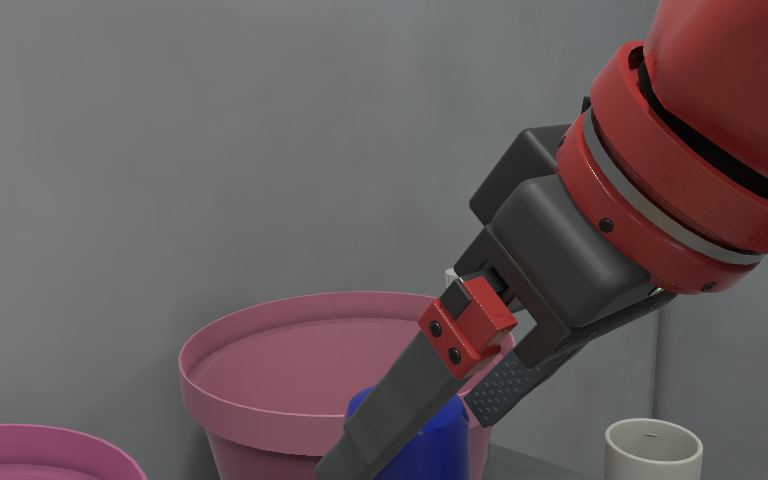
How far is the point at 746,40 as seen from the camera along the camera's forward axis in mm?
147

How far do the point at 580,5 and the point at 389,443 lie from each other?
1159 millimetres

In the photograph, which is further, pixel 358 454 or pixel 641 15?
pixel 641 15

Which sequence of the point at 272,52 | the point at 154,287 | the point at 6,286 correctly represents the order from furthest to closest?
the point at 272,52
the point at 154,287
the point at 6,286

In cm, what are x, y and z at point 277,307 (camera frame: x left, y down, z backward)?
(10.0, 6.4, -67.7)

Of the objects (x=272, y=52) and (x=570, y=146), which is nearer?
(x=570, y=146)

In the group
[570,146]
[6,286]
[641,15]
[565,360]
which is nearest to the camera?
[570,146]

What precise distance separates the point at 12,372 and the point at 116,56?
0.834 feet

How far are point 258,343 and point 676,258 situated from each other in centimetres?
52.0

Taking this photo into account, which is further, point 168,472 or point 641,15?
point 641,15

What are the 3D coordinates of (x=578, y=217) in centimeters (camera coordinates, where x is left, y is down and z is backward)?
(-5.1, -0.6, -18.9)

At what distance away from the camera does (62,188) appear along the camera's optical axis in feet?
1.793

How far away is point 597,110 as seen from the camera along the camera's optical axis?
0.184m

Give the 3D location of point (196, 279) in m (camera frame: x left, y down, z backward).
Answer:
(0.172, 0.036, -0.657)

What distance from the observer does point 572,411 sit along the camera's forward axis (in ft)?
4.709

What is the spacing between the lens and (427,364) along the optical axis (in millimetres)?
212

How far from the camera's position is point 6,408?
53.3 centimetres

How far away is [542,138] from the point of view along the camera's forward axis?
0.717 feet

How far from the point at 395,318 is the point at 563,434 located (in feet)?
2.787

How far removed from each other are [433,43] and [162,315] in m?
0.491

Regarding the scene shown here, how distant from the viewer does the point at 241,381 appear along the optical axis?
0.637 metres

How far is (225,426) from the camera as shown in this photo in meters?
0.473

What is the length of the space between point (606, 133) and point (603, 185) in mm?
14
